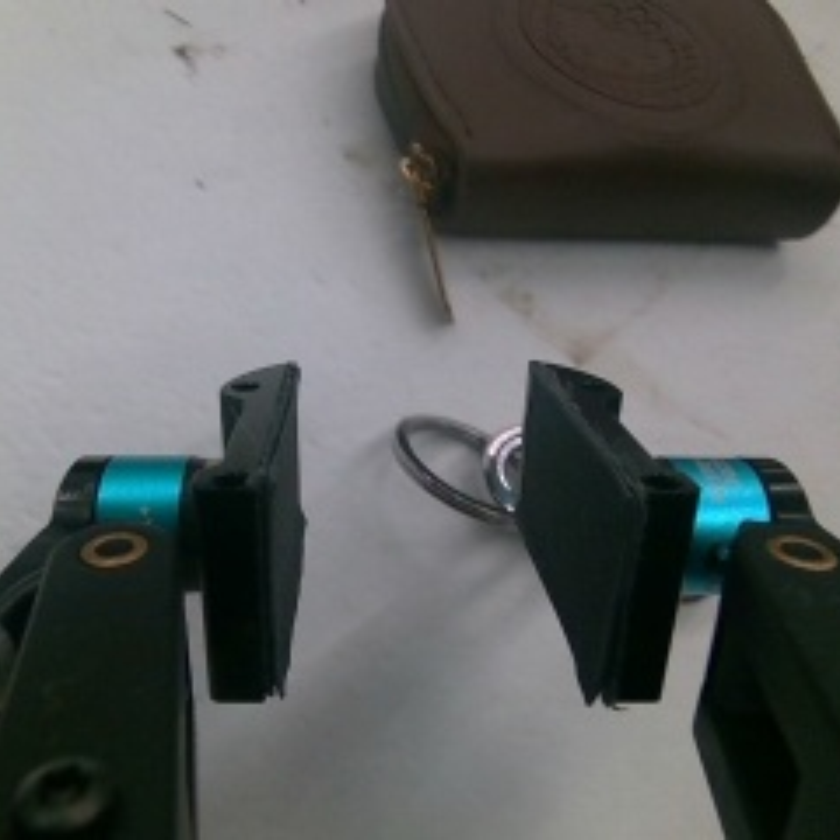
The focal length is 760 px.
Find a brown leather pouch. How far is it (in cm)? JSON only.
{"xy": [600, 117], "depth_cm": 15.8}
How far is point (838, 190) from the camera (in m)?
0.171
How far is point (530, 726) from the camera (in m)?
0.120
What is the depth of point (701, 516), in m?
0.079
